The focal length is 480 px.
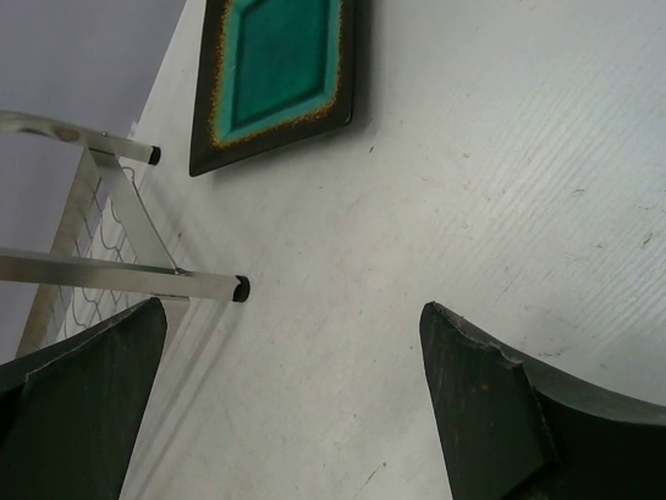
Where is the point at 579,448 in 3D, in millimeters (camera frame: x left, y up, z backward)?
(-33, -26, -64)

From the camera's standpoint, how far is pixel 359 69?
0.347m

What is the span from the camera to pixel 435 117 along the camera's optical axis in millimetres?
295

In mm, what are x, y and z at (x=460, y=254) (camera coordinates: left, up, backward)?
(-71, -3, -270)

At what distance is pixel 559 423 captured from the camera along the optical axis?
6.9cm

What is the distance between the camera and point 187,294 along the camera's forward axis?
0.375 metres

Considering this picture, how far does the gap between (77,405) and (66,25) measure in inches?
24.49

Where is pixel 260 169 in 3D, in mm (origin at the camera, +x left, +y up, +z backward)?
(63, 70, -418)

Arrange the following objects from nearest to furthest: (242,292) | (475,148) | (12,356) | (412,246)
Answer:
1. (475,148)
2. (412,246)
3. (242,292)
4. (12,356)

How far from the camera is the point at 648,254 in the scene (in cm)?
20.7

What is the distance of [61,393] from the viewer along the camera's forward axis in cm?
8.6

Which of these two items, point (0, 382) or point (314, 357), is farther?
point (314, 357)

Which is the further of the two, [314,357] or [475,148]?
[314,357]

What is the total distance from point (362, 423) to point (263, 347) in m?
0.114

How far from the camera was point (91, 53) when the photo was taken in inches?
23.38

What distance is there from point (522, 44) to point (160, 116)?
0.454 meters

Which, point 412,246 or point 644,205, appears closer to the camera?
point 644,205

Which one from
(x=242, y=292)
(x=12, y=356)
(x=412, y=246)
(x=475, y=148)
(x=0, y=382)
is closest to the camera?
(x=0, y=382)

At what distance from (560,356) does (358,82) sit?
0.741 feet

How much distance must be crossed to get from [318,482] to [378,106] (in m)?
0.259

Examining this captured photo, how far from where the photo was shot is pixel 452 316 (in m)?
0.131

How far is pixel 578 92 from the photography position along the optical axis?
0.237 meters

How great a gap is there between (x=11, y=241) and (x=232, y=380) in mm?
485
